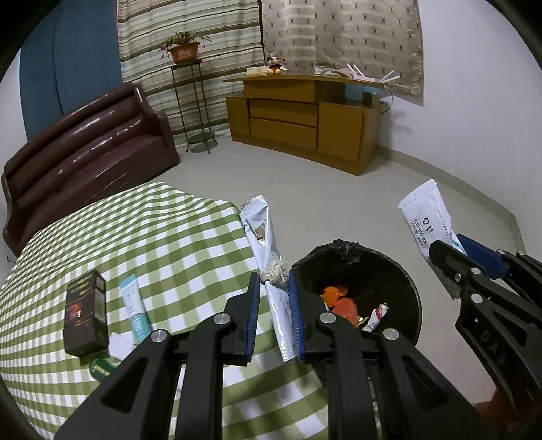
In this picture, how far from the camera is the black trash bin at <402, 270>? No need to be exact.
27cm from the camera.

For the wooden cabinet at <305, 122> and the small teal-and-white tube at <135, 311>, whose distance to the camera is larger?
That's the wooden cabinet.

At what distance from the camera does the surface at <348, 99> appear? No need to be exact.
Roughly 124cm.

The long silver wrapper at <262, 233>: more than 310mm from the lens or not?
No.

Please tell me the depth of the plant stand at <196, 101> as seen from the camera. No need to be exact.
The plant stand at <196, 101> sits about 161cm away.

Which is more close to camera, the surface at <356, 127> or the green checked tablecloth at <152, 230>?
The green checked tablecloth at <152, 230>, I think.

